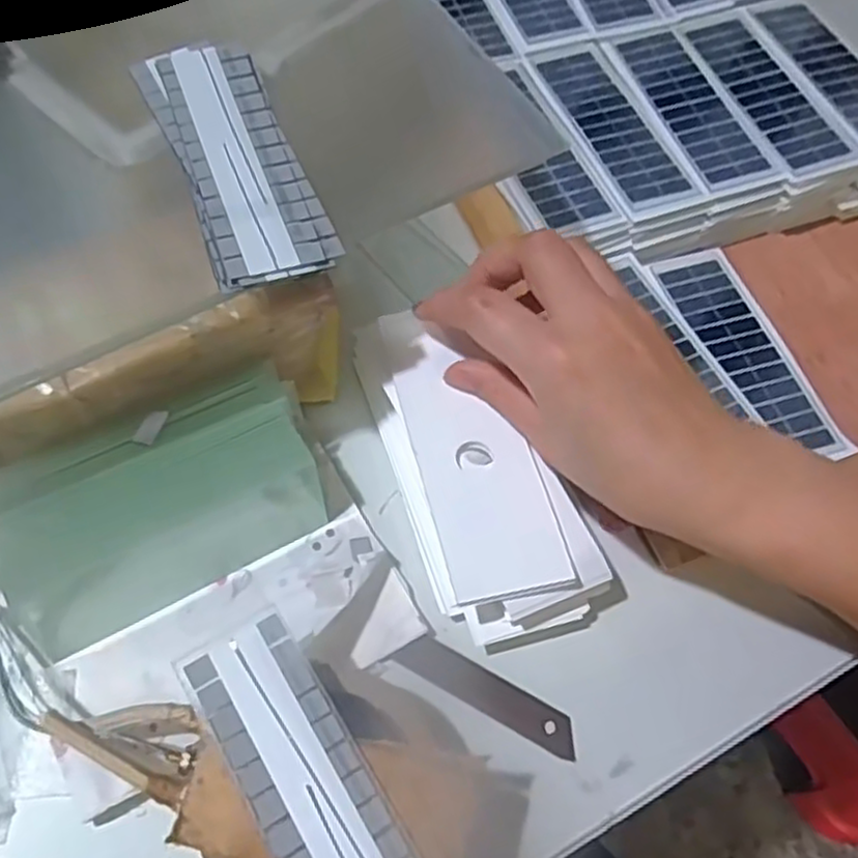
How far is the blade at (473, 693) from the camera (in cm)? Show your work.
Edges: (396, 651), (575, 756)
True size: about 9.2 cm
Size in pixels = sqrt((575 - 396)^2 + (756 - 651)^2) = 208 px
Focal length: about 730 px
Distance from the camera = focal length * true size / size in pixels = 730 * 9.2 / 208 = 32.3 cm
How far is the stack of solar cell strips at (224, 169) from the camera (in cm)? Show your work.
Edges: (189, 47), (285, 279)
True size: about 10.3 cm
Size in pixels = sqrt((285 - 189)^2 + (279 - 47)^2) = 251 px
Distance from the camera = focal length * true size / size in pixels = 730 * 10.3 / 251 = 30.0 cm
